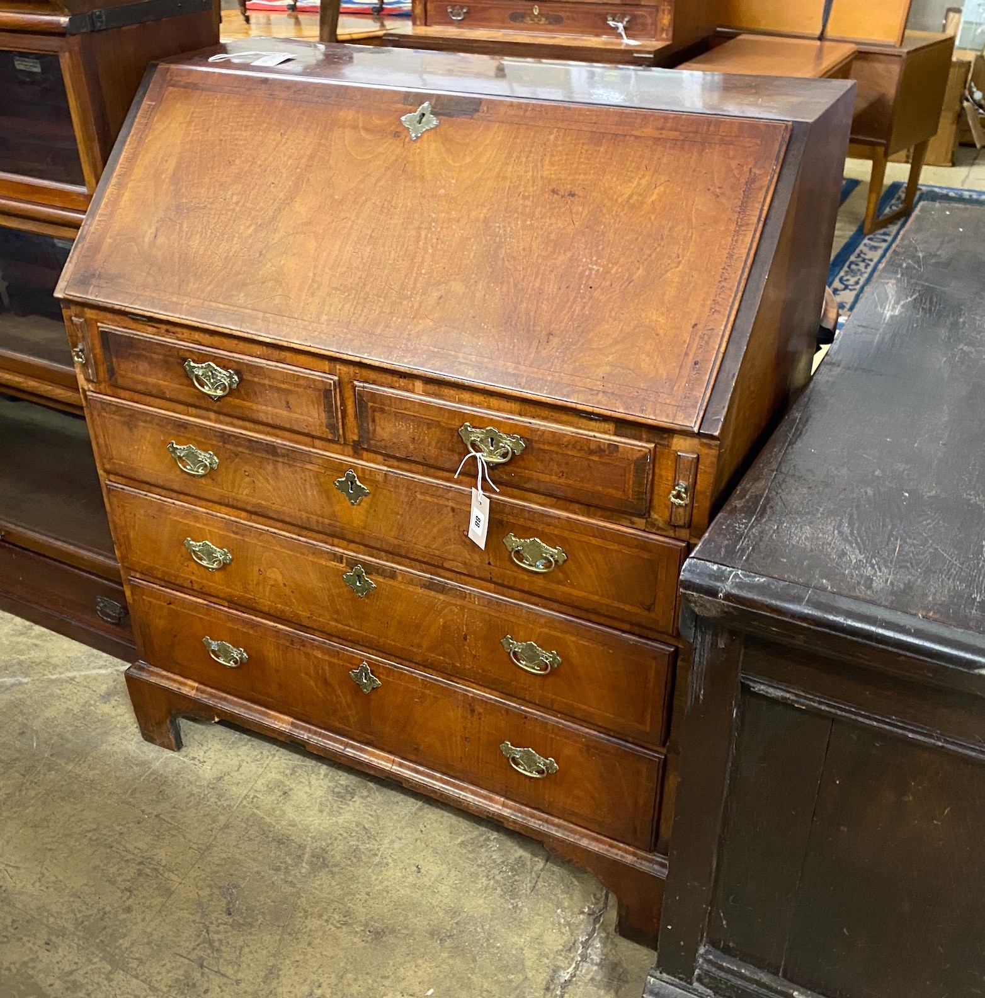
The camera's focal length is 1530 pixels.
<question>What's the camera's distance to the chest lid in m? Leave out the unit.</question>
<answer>1.99</answer>
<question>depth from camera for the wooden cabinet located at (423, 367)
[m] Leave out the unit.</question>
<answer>1.93</answer>
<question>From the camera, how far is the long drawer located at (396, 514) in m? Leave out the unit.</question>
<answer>2.09</answer>
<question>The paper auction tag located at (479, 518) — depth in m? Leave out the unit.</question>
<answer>1.98</answer>
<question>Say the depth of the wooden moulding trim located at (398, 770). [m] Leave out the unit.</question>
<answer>2.36</answer>
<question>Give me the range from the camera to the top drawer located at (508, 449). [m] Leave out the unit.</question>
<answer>1.93</answer>
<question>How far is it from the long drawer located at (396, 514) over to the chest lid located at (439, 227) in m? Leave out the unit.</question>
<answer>0.39</answer>
